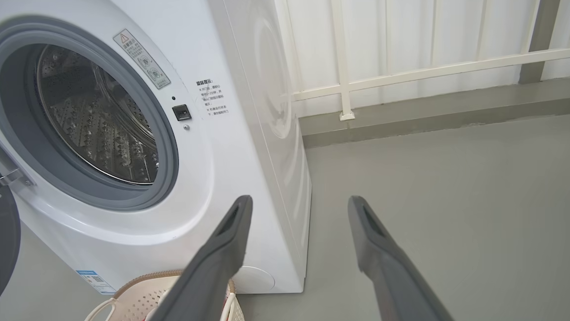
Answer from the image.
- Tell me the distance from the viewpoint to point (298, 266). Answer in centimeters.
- 53.7 cm
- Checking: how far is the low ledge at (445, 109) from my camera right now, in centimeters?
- 113.2 cm
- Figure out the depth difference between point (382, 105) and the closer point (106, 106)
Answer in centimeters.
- 58.2 cm
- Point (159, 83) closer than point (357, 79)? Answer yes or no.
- Yes
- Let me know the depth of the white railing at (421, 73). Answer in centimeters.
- 116.8 cm
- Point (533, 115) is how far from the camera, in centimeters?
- 102.9 cm
